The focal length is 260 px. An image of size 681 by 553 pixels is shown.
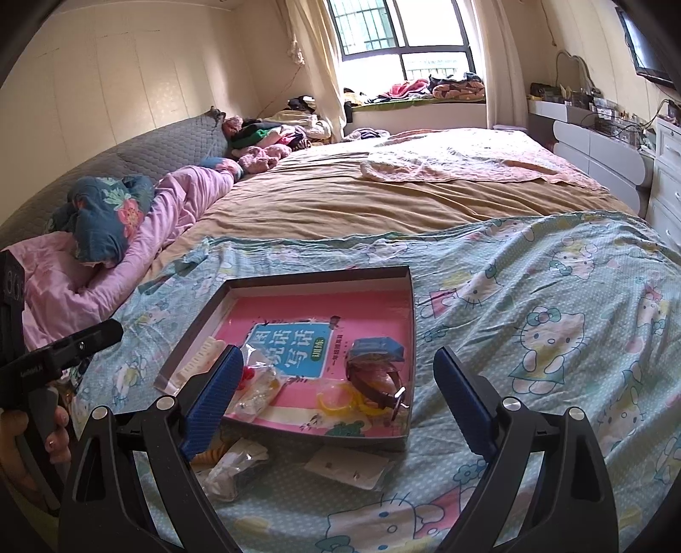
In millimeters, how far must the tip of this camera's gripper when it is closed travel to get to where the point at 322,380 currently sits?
155

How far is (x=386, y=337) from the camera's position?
0.223 meters

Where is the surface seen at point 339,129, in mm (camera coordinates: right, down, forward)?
(11, -1433, 2204)

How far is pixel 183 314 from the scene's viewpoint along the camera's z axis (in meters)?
0.439

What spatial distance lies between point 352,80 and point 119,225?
3.165 meters

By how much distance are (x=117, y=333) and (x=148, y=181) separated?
0.876 metres

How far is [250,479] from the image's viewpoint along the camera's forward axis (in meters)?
0.184

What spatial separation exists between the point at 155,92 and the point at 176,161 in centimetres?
75.6

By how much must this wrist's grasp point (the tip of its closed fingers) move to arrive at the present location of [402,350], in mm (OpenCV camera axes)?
(58, 28, 99)

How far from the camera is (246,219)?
2.509ft

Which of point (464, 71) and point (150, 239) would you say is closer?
point (150, 239)

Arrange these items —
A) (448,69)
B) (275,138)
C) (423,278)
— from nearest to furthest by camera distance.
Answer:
1. (423,278)
2. (275,138)
3. (448,69)

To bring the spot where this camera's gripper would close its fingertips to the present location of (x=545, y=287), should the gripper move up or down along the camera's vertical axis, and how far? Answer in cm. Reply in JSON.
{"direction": "up", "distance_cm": 2.7}

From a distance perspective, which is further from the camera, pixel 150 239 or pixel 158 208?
pixel 158 208

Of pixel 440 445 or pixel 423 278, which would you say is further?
pixel 423 278

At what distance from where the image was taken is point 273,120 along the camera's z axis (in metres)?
2.047

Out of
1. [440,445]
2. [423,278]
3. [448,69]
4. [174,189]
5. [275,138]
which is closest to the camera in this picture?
[440,445]

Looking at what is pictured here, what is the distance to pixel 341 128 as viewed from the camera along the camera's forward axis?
219.3 centimetres

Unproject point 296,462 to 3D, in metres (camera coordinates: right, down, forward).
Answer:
(-0.038, 0.169, 0.197)

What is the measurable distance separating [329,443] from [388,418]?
59 mm

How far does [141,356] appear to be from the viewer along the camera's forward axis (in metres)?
0.357

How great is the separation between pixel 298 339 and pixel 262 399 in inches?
3.81

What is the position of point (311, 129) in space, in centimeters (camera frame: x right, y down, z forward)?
(-23.8, -132.9, 203.4)

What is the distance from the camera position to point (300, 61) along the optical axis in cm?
196.8

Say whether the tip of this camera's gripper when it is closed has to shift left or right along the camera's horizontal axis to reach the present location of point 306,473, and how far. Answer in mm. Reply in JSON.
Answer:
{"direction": "left", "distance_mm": 30}

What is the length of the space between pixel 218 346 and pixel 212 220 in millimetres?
743

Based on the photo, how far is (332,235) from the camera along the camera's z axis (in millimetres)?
547
